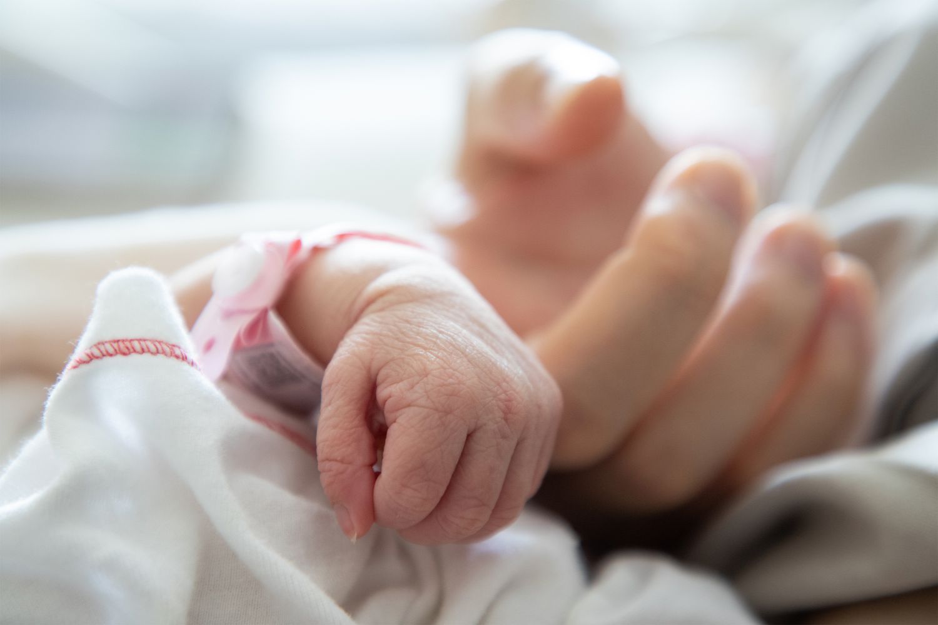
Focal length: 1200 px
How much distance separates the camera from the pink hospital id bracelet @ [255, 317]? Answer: roughly 0.236 m
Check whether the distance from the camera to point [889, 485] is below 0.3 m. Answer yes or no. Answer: yes
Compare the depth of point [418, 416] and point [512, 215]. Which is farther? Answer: point [512, 215]
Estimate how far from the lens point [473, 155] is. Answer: roughly 0.340 m
